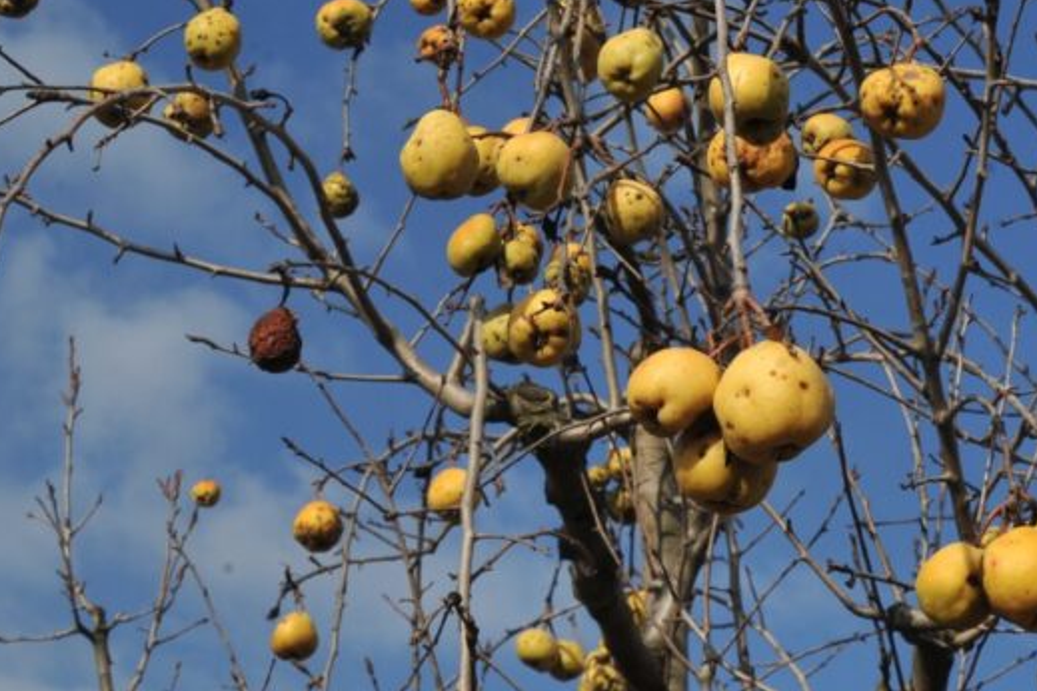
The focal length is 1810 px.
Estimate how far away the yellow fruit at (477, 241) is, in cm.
337.9
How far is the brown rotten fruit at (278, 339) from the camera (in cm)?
406.6
